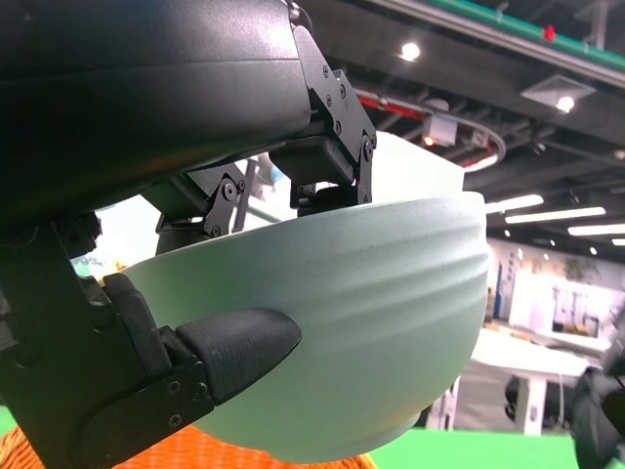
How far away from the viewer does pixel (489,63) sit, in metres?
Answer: about 3.552 metres
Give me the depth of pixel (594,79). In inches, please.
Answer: about 136.2 inches
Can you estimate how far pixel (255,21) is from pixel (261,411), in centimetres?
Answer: about 10.2 centimetres
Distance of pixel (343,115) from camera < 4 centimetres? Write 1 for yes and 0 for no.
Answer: 0
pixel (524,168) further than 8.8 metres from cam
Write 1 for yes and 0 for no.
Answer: 0
